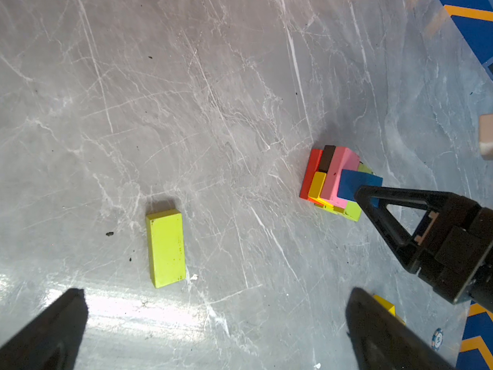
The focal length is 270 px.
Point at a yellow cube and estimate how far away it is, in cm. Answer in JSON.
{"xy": [163, 222], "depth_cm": 23.9}
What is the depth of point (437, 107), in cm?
47.3
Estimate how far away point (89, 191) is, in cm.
22.2
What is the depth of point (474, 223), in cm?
18.3
